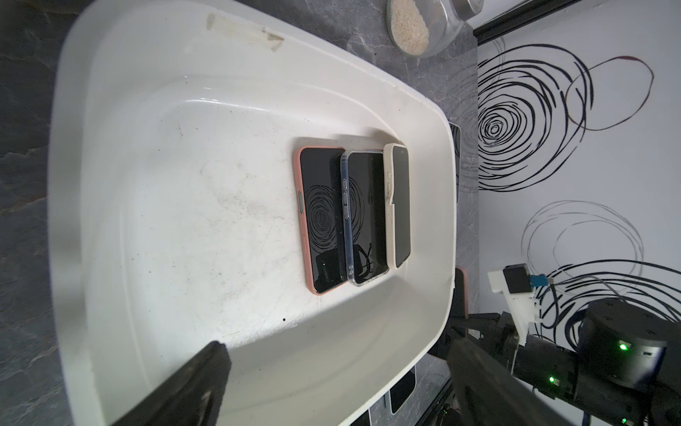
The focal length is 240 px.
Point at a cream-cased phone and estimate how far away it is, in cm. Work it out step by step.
Pixel: (399, 206)
Edges: (395, 143), (399, 265)
Size in pixels = sqrt((399 - 395)^2 + (265 - 143)^2) = 122 px
Real size ≈ 14.8 cm
Depth = focal length * real size / size in pixels = 240 * 14.8 / 122 = 29.1 cm
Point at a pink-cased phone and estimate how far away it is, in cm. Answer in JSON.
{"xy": [320, 222], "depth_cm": 25.4}
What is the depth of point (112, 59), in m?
0.106
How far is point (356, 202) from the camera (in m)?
0.277
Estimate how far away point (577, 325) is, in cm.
54.2
